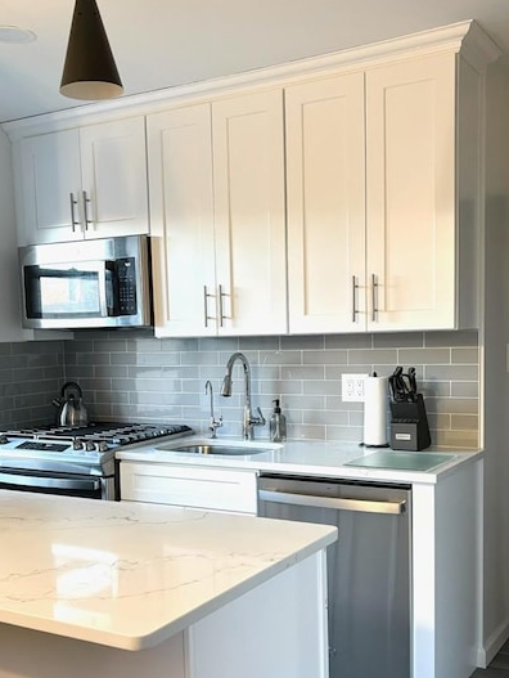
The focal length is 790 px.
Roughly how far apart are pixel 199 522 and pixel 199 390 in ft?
6.88

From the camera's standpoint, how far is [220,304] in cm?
364

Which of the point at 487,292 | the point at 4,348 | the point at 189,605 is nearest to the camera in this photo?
the point at 189,605

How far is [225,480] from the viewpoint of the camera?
324cm

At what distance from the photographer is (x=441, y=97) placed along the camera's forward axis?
3.08 m

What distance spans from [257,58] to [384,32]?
0.53m

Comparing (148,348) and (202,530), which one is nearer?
(202,530)

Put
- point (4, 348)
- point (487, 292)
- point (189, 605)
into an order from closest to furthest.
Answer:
point (189, 605) → point (487, 292) → point (4, 348)

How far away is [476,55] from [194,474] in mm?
2005

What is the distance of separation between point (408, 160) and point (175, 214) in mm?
1133

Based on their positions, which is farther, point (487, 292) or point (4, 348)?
point (4, 348)

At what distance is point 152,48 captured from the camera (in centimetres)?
313

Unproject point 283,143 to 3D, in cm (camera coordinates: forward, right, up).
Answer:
(345, 12, 83)

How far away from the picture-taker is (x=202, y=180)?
3655 mm

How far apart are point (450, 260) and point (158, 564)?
6.14 feet

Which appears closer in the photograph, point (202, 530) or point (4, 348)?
point (202, 530)

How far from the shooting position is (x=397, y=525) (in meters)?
2.87

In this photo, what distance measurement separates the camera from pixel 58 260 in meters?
3.95

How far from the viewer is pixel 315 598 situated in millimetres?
1977

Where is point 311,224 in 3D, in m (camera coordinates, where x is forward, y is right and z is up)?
(3.40, 0.24, 0.48)

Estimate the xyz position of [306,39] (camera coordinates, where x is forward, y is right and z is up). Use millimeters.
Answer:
(3097, 194, 1127)

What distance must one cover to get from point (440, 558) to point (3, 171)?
9.50 feet

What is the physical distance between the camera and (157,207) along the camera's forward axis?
149 inches
